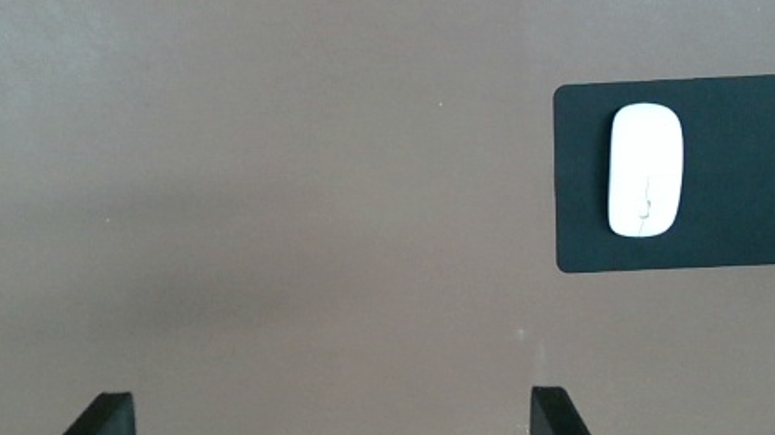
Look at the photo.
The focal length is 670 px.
* **real length of the white mouse @ (646, 133) (millimetres):** 111
* **the white mouse @ (646, 133) depth value (millimetres):** 544
* **the white mouse @ (646, 133) aperture needed (millimetres):** 59
